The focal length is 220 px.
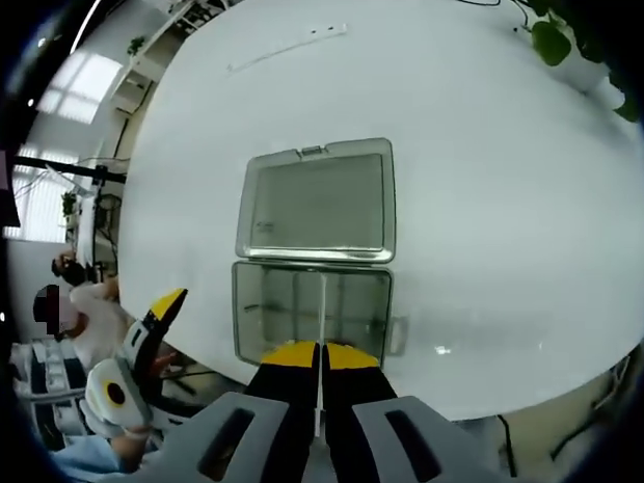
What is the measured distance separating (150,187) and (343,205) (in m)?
0.491

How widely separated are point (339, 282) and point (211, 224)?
0.209 meters

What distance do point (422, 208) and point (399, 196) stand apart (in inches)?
1.01

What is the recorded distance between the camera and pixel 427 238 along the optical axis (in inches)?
7.69

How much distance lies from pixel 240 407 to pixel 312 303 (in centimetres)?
18.3

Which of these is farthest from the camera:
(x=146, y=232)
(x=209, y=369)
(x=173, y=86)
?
(x=173, y=86)

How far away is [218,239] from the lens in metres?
0.290

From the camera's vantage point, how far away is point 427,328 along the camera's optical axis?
188 millimetres

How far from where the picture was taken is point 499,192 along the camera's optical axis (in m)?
0.167

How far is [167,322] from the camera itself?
179mm

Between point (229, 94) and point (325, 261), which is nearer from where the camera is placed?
point (325, 261)

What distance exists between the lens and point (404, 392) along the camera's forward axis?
189 mm

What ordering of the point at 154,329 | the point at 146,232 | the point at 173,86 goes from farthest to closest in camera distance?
the point at 173,86
the point at 146,232
the point at 154,329

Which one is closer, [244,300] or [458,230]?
[458,230]

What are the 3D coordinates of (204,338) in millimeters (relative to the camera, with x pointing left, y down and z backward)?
(194, 158, -298)

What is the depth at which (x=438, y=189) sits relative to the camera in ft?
0.632

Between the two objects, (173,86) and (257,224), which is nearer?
(257,224)

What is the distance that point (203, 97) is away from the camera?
0.354 metres

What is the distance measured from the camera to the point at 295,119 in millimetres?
257

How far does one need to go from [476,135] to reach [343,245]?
19.4 centimetres

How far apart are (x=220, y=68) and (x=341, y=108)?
1.210ft

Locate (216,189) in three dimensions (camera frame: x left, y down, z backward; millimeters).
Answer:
(159, -79, -300)

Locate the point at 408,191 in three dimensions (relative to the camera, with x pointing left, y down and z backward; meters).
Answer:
(-0.087, -0.050, -0.204)
